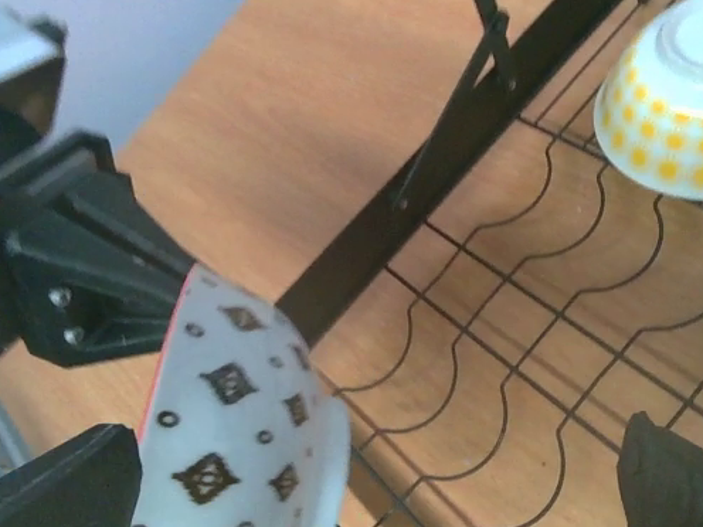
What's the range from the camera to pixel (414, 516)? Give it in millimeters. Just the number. 294
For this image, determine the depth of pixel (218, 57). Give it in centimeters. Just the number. 56.6
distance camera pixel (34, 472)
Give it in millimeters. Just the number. 72
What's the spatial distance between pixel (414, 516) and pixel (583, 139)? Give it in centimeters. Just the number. 24.1
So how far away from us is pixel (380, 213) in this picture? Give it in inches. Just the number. 12.4
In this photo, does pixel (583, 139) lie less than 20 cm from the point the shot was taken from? no
